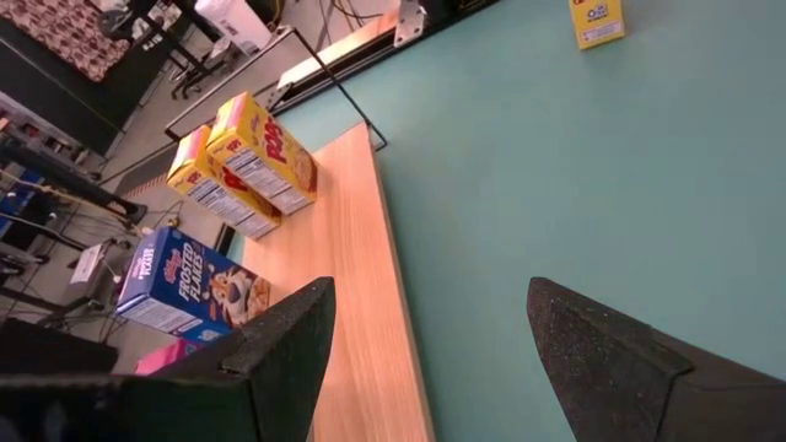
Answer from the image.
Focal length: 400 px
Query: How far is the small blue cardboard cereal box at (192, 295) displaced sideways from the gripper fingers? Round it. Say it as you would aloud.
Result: eighteen centimetres left
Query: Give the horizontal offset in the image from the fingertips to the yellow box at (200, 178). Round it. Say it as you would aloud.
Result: twenty-one centimetres left
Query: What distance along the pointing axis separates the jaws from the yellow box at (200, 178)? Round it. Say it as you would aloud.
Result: thirty centimetres
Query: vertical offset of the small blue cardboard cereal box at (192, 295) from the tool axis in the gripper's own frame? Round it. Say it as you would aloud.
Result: eleven centimetres down
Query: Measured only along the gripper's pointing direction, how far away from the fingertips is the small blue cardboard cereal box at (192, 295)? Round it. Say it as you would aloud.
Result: nineteen centimetres
